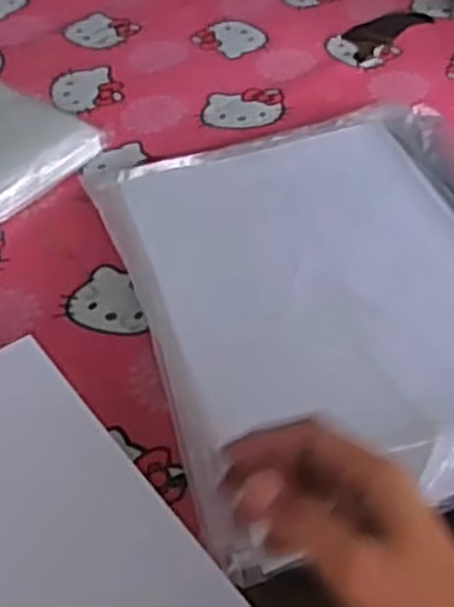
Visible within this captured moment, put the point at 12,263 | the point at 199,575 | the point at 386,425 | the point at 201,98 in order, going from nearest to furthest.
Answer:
the point at 199,575 → the point at 386,425 → the point at 12,263 → the point at 201,98

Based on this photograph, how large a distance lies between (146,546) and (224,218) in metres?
0.302

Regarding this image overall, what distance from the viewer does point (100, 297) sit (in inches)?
28.14

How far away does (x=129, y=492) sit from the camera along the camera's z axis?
0.522 metres

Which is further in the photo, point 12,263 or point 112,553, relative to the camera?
point 12,263

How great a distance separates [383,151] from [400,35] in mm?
269

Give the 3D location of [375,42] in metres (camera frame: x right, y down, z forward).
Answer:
(0.171, -0.302, 0.963)

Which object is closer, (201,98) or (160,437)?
(160,437)

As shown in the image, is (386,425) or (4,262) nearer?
(386,425)

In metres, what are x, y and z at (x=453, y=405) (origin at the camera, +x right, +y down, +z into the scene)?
(0.155, 0.070, 0.586)

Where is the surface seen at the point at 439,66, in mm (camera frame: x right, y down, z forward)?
(236, -264, 924)

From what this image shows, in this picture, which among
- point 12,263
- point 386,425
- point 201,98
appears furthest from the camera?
point 201,98

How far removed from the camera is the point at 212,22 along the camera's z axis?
1030mm

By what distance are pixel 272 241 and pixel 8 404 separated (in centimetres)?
24.9

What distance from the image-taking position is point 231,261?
2.275ft

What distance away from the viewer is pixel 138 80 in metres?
0.946

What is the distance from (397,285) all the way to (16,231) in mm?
339

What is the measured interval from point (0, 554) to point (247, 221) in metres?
0.330

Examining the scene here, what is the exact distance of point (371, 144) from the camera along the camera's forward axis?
0.784m

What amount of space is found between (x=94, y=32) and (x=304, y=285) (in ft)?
1.688

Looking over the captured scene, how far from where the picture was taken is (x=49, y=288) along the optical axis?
0.727m

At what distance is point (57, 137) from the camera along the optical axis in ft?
2.721

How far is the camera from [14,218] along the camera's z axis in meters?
0.795
